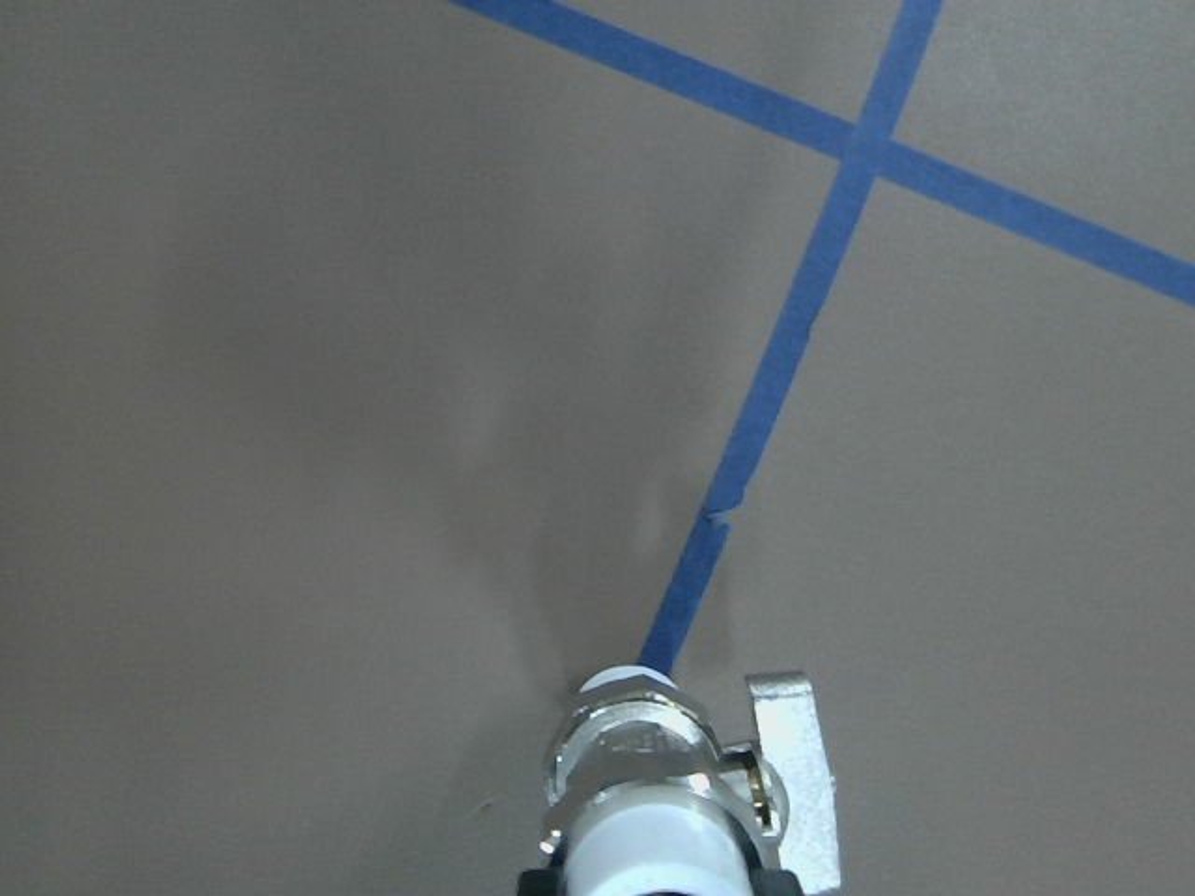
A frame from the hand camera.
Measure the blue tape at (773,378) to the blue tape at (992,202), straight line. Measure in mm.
Around 74 mm
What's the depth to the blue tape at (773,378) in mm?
Around 234 mm
